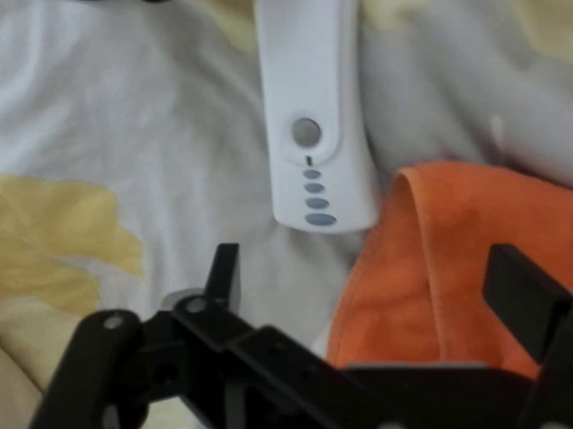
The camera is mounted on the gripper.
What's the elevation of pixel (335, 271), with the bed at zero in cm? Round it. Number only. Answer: 0
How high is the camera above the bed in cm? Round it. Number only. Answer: 24
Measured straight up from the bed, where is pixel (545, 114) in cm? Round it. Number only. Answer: 2
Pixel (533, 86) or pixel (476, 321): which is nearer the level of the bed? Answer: pixel (533, 86)
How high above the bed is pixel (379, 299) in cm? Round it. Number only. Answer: 2
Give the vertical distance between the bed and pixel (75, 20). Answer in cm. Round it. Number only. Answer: 0
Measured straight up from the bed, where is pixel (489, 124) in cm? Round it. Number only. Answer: 2
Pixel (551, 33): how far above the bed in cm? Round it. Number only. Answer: 2
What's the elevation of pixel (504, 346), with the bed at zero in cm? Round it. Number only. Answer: 5
